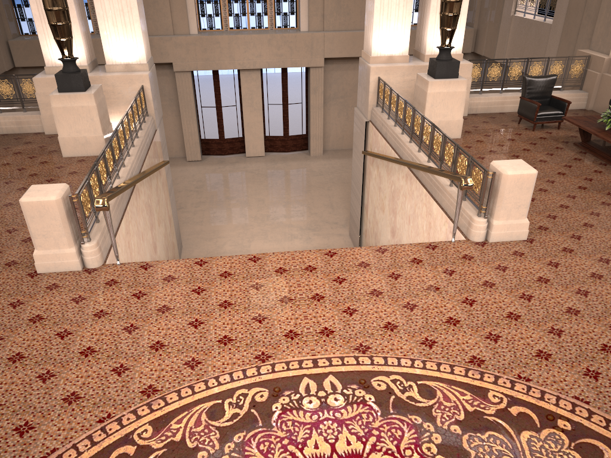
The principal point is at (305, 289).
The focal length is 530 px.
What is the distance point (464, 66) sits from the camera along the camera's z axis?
9.76 metres

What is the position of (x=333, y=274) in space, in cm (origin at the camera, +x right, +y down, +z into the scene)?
(29, -15, 536)

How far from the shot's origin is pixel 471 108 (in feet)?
33.9

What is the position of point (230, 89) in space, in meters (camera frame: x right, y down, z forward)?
(-2.34, -6.18, 16.27)

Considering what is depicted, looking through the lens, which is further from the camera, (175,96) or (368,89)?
(175,96)

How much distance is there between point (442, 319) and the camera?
185 inches

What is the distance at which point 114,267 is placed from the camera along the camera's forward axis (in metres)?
5.52

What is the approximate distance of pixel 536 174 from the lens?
555 centimetres

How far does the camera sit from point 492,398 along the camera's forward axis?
153 inches

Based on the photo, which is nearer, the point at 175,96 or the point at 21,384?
the point at 21,384

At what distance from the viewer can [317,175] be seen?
15844mm

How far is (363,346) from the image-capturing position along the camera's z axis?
14.4 ft

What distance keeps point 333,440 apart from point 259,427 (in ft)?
1.74

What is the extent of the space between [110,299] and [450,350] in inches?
125

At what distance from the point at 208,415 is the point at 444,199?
168 inches

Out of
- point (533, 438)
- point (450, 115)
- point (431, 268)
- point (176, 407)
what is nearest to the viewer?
point (533, 438)

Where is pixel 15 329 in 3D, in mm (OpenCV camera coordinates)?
(-2555, 354, 4636)

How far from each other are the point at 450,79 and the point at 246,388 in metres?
6.84

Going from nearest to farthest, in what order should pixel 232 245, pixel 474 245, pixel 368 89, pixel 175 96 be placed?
pixel 474 245 → pixel 368 89 → pixel 232 245 → pixel 175 96

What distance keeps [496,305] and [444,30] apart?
5.54 m

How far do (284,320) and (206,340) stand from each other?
71 cm

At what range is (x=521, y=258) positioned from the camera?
5.60 meters

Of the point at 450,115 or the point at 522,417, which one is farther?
the point at 450,115
